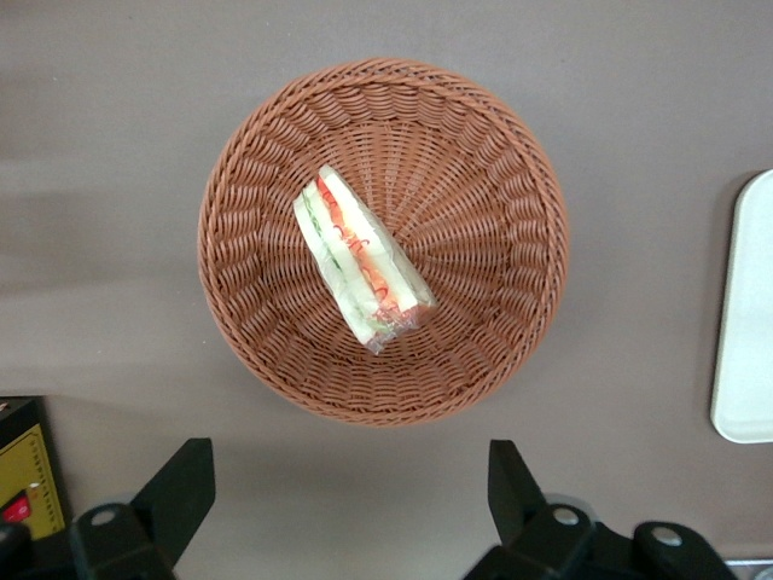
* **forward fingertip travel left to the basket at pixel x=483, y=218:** 25.3 cm
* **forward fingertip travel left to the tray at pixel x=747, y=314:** 27.3 cm
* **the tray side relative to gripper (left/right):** Right
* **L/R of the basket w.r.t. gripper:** Right
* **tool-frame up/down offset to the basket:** Up 7.8 cm
